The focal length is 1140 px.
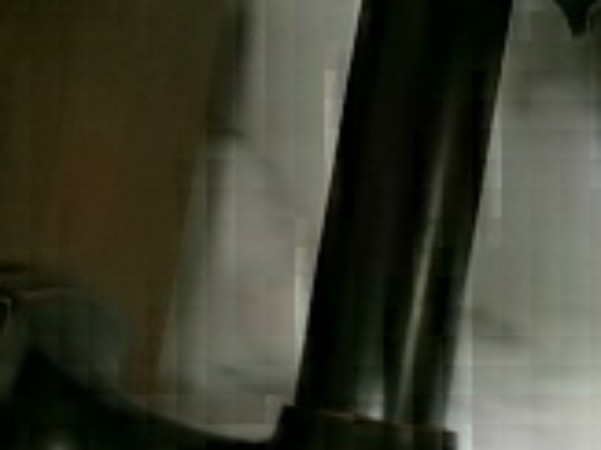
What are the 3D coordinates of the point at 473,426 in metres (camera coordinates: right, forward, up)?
(0.035, 0.226, -0.040)

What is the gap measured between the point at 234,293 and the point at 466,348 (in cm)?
5.2

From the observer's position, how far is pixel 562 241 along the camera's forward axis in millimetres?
227

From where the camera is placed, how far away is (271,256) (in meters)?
0.247

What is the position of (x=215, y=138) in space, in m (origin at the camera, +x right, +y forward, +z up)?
(-0.019, 0.254, 0.019)

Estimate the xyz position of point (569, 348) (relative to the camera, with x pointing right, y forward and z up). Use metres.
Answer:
(0.054, 0.224, -0.025)

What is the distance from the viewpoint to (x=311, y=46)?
254mm

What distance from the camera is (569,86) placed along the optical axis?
0.231 m

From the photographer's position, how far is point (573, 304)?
0.739ft

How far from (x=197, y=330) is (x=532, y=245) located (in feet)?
0.244

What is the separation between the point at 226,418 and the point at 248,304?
0.081ft

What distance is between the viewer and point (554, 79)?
0.232 meters

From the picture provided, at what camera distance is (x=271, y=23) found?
25.6 cm

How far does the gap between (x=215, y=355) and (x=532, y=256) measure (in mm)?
71

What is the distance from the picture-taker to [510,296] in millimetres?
228

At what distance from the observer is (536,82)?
23.3 cm
